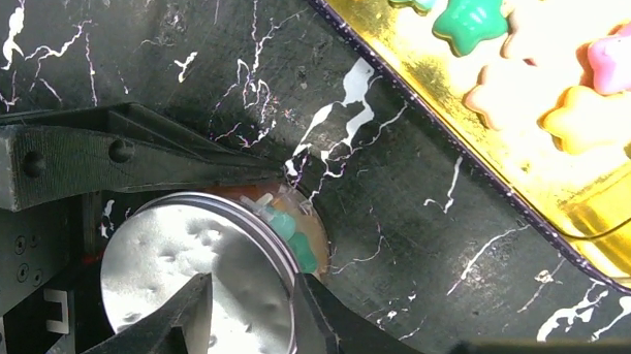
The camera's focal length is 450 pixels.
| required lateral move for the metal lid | left |
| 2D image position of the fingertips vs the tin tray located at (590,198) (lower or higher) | lower |
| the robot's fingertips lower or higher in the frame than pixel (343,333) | higher |
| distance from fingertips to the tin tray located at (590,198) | 13 cm |
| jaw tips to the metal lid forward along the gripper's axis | 2 cm |
